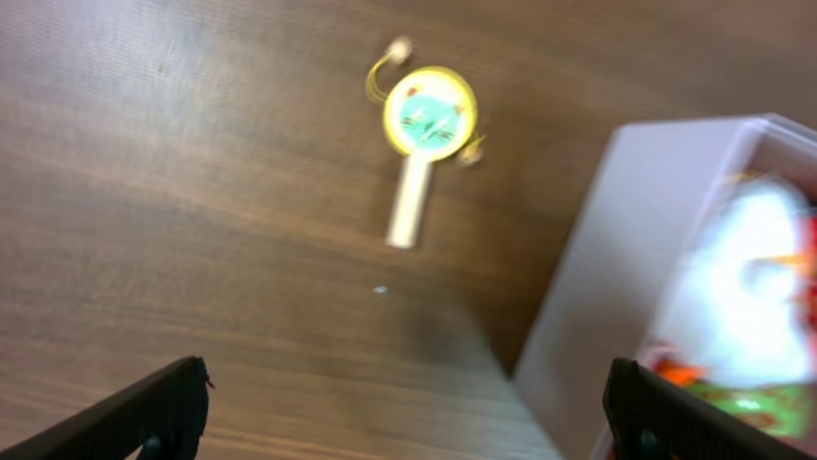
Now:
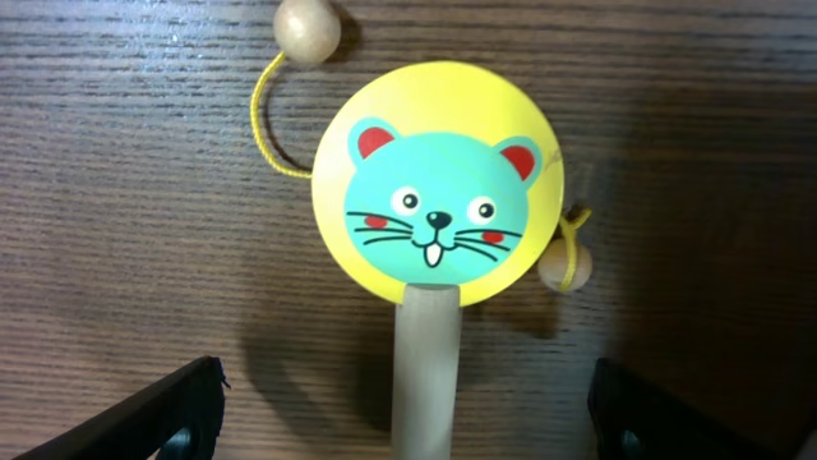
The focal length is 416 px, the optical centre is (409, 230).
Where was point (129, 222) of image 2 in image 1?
[306, 106]
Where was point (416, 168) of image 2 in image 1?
[427, 104]
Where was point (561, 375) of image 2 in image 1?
[466, 214]
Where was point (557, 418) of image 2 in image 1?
[462, 238]
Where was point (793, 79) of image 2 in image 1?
[552, 107]
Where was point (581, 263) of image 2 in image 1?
[478, 153]
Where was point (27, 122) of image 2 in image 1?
[283, 58]
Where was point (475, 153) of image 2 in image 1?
[447, 103]
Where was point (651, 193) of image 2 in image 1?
[505, 138]
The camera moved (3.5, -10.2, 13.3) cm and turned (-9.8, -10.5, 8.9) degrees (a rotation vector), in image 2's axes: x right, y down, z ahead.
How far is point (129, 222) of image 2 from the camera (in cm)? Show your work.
Same point in image 1: (306, 106)
Lens distortion: small
Corrected for the turn = (306, 106) rotated by (9.8, 10.5, -8.9) degrees = (356, 42)
Disparity in x = 356 − 129 = 227 px
Pixels from centre = 356 − 409 = -53 px
Depth = (focal length × move right − pixels from centre × move ahead) / disparity = (416 × 3.5 − (-53) × 13.3) / 227 = (1456 − (-704.9)) / 227 = 2160.9 / 227 = 9.5 cm
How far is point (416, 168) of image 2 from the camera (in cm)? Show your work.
Same point in image 1: (427, 104)
Lens distortion: small
Corrected for the turn = (427, 104) rotated by (9.8, 10.5, -8.9) degrees = (481, 10)
Disparity in y = 10 − 168 = -158 px
Pixels from centre = 10 − 230 = -220 px
Depth = (focal length × move down − pixels from centre × move ahead) / disparity = (416 × (-10.2) − (-220) × 13.3) / (-158) = (-4243.2 − (-2926)) / (-158) = -1317.2 / (-158) = 8.3 cm
